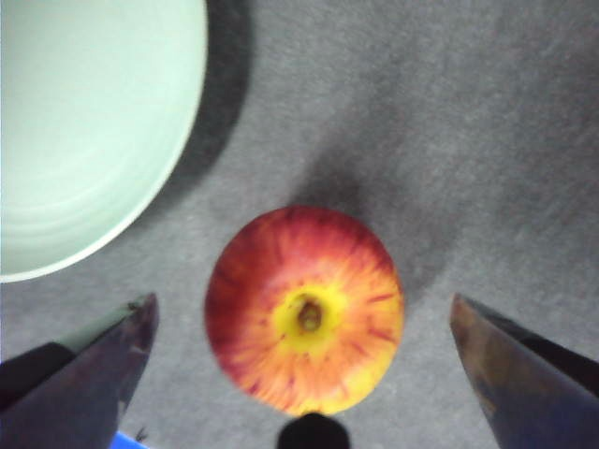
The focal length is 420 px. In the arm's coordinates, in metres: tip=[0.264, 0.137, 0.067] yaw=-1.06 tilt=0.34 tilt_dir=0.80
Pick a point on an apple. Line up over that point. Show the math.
Apple: pixel (304, 311)
Spot straight below the gripper: (306, 304)
Error right in the image ≈ -0.001 m
Error up in the image ≈ -0.003 m
Image right, in the arm's axes = (cos(yaw), sin(yaw)) = (cos(-1.06), sin(-1.06)) = (0.489, -0.872)
Image up, in the arm's axes = (-sin(yaw), cos(yaw)) = (0.872, 0.489)
Move = error right × image right + error up × image up = -0.001 × (0.489, -0.872) + (-0.003) × (0.872, 0.489) = (-0.003, -0.001) m
Target = tip + move = (0.264, 0.137) + (-0.003, -0.001) = (0.261, 0.136) m
Distance to move = √((-0.003)² + (-0.001)²) = 0.003 m
Lined up before the move (within 0.02 m)? 0.003 < 0.02, so yes
